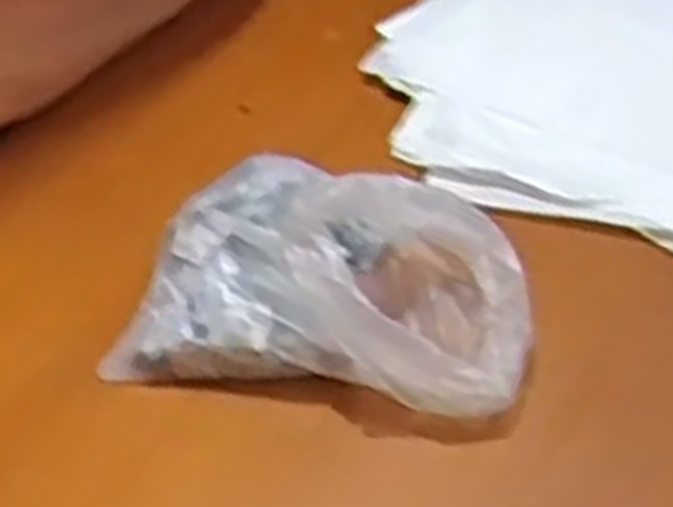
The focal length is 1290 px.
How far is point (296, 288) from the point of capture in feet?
2.738

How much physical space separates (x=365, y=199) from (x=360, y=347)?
0.097m

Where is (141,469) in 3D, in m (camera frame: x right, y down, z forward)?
(-0.125, 0.138, 0.820)

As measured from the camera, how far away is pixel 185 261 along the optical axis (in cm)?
87.6

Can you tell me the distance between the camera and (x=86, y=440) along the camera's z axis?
2.758 feet

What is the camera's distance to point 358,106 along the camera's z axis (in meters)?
1.090

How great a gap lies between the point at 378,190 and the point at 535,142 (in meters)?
0.200

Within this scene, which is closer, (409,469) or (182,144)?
(409,469)

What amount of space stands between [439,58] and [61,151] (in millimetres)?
318

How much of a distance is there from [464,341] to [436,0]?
1.268ft

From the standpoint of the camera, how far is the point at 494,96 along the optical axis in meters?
1.060

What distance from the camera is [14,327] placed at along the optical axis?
3.038 feet

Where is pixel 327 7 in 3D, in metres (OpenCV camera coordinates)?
(-0.008, -0.217, 1.167)

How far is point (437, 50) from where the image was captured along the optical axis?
1087mm

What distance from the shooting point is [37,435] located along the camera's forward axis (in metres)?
0.846

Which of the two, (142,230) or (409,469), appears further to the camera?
(142,230)

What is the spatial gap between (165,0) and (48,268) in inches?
10.83

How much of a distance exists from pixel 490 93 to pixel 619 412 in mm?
336

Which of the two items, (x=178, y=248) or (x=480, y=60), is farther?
(x=480, y=60)

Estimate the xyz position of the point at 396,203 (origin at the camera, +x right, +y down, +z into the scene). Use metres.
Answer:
(0.039, -0.032, 0.839)

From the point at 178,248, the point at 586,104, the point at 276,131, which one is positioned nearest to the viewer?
the point at 178,248

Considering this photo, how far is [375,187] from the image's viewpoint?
2.701 feet

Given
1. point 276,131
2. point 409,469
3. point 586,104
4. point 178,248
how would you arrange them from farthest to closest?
1. point 276,131
2. point 586,104
3. point 178,248
4. point 409,469
